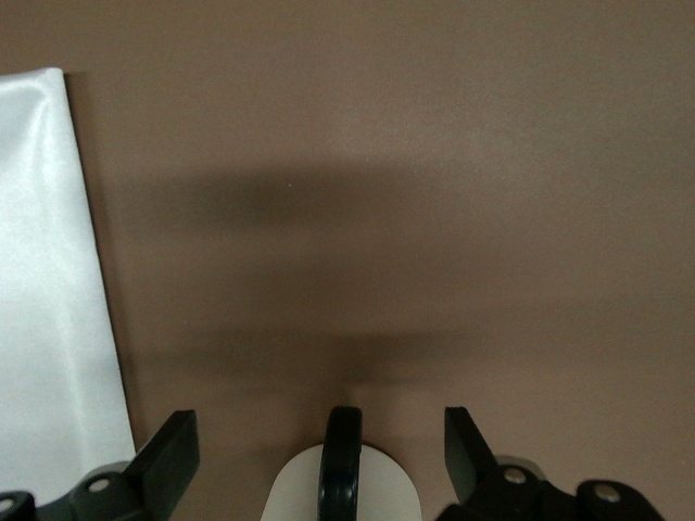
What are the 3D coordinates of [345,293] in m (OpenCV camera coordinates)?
(-0.002, 0.017, 0.230)

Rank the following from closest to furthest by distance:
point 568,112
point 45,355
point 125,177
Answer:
point 568,112 < point 125,177 < point 45,355

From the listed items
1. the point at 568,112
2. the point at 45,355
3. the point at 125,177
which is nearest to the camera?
the point at 568,112

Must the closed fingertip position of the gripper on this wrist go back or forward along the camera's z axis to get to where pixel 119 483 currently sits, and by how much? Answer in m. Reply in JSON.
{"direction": "back", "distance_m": 0.058}

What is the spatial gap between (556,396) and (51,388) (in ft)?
0.970

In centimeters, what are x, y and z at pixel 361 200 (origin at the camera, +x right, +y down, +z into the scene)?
(0.6, -3.2, 22.0)

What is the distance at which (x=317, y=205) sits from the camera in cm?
22.2

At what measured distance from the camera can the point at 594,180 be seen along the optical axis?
8.23 inches

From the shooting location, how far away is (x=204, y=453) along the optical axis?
0.255 meters

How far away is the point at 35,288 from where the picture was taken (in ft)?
0.787

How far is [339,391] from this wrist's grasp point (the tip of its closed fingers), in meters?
0.079

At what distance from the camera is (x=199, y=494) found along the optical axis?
260 mm

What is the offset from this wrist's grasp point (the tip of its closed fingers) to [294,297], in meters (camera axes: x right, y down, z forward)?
(-0.020, -0.040, 0.069)

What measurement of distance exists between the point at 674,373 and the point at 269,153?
246 mm

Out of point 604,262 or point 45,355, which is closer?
point 604,262

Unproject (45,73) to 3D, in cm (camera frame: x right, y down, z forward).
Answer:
(-15.7, -9.7, 21.5)

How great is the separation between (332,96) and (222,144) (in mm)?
63

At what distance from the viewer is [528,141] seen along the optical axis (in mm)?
208

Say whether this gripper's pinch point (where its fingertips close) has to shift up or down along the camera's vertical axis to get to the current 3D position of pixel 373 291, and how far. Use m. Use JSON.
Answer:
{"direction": "up", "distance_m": 0.044}

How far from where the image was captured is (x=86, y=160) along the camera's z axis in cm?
22.6

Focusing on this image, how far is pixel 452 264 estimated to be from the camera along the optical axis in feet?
0.730

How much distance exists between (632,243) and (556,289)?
0.044 m

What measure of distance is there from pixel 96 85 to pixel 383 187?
0.160 meters

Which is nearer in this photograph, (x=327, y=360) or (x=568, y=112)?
(x=568, y=112)

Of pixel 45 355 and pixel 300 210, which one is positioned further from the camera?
pixel 45 355

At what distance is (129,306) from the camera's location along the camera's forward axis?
24.0 cm

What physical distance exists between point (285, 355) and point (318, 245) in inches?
2.62
